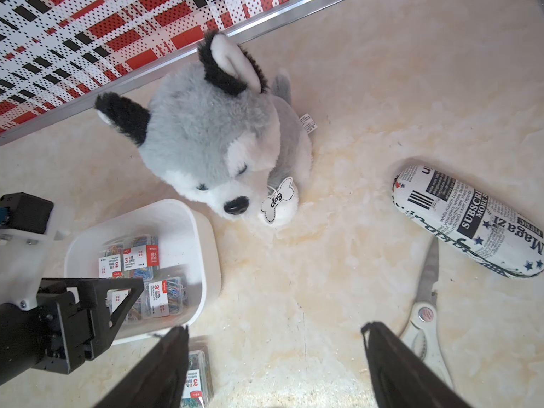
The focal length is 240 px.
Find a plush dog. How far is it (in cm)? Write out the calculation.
Pixel: (219, 136)
Edge pixels: (174, 188), (256, 64)
Apparent size = √((256 - 174)² + (188 - 64)²) = 149 px
Physical size ≈ 10.5 cm
Distance from the camera = focal length × physical size / apparent size = 240 × 10.5 / 149 = 16.9 cm
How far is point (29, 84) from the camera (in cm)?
50.4
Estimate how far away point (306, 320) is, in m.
0.325
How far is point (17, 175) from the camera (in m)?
0.547
